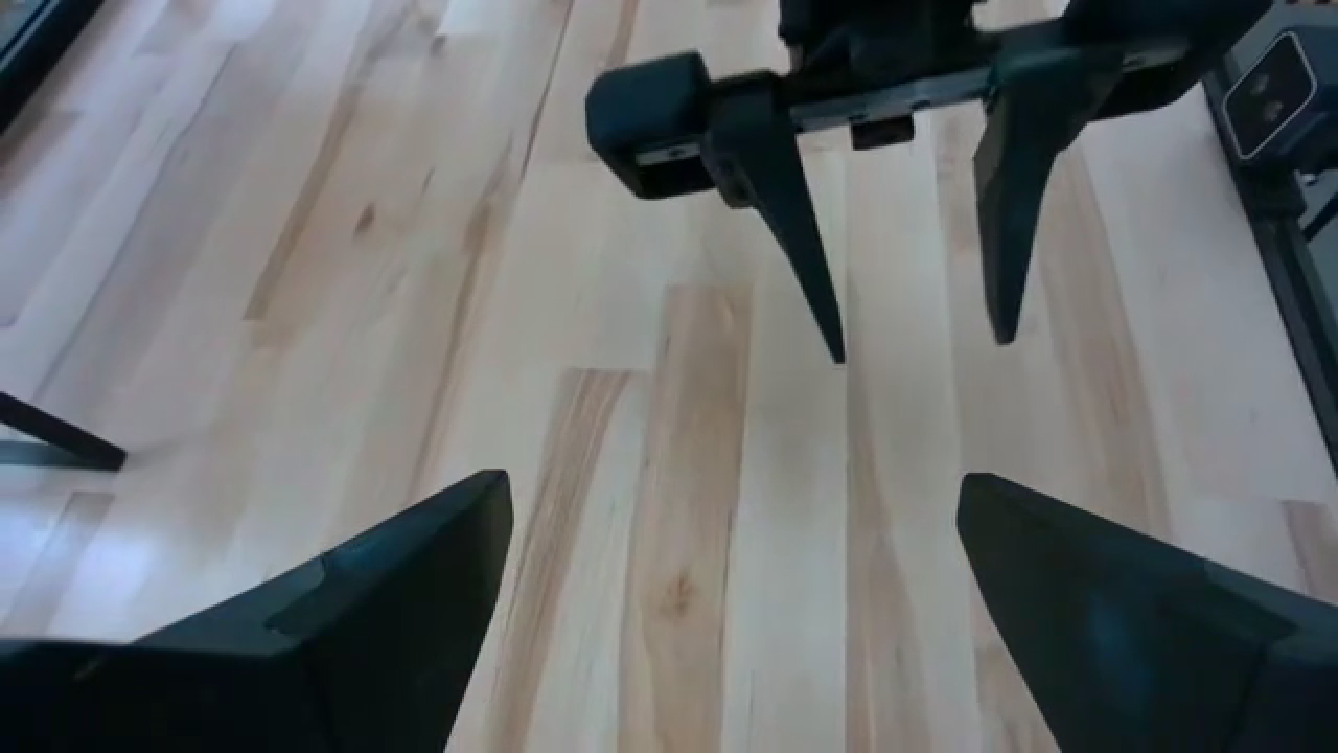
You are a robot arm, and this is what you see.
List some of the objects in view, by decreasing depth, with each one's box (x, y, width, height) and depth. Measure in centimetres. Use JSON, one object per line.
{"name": "black electronic device", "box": [0, 391, 128, 80], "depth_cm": 30.3}
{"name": "black electronic device", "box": [1223, 27, 115, 147], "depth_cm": 29.9}
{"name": "black electronic device", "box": [585, 0, 686, 362], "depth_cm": 21.0}

